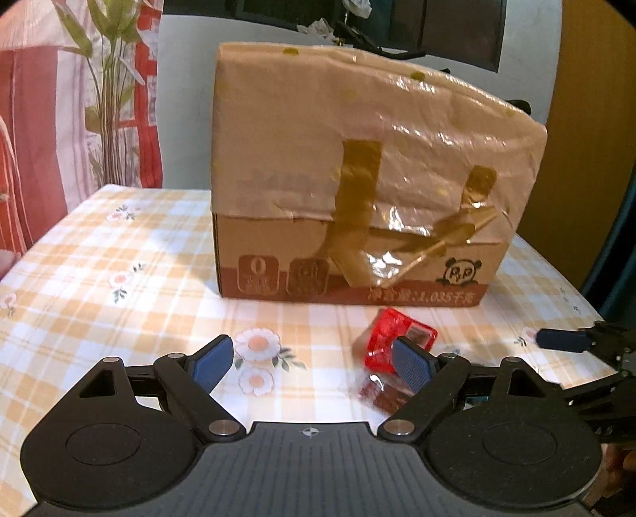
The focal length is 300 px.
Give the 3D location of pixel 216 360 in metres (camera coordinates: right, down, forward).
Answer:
(-0.038, 0.037, 0.112)

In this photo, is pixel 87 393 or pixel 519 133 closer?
pixel 87 393

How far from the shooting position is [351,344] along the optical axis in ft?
0.826

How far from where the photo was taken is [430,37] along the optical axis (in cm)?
114.2

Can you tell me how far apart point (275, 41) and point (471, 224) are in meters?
1.385

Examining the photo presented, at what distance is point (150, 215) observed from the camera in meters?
0.399

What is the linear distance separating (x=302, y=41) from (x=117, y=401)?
167.8 centimetres

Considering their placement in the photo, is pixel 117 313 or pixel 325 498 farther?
pixel 117 313

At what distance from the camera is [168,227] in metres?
0.374

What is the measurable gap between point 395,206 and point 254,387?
0.577ft

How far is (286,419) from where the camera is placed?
0.186 m

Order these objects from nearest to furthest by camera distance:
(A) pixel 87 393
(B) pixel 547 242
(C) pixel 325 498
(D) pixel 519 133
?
(C) pixel 325 498
(A) pixel 87 393
(D) pixel 519 133
(B) pixel 547 242

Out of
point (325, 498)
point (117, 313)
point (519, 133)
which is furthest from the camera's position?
point (117, 313)

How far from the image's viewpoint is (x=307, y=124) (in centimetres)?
18.9

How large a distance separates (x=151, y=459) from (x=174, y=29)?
122.6cm

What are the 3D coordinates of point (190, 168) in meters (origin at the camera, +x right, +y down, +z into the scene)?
(-0.493, -0.411, 1.106)

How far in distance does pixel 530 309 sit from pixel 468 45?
4.728ft

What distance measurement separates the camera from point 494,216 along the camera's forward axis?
0.237 m

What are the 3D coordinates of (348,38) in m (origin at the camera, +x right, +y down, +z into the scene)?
(0.165, -1.010, 1.014)

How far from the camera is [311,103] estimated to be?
0.180 m

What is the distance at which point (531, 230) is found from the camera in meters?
0.675

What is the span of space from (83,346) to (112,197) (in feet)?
1.160
